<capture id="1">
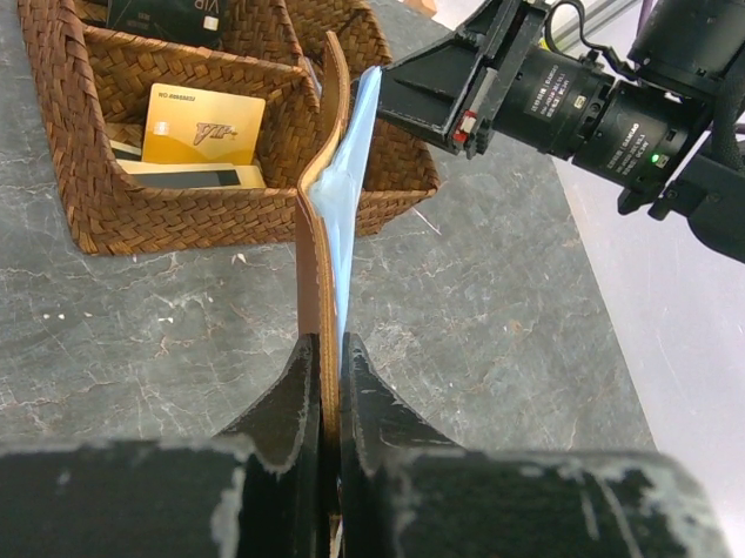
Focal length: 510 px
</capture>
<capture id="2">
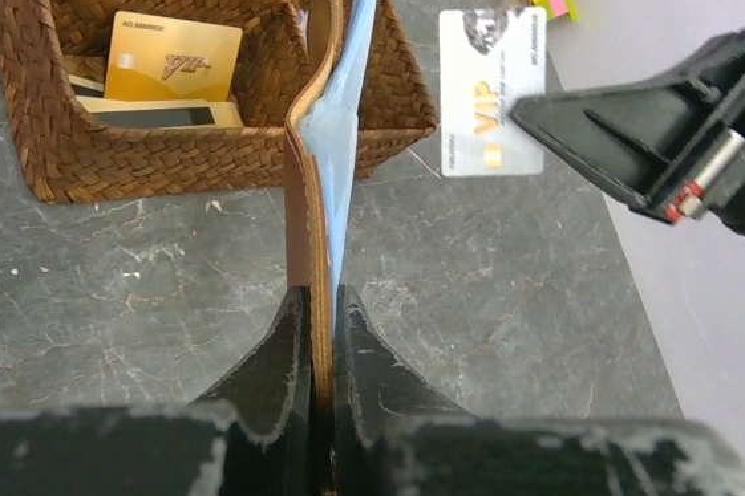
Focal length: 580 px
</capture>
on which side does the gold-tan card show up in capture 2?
left

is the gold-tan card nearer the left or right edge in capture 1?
left

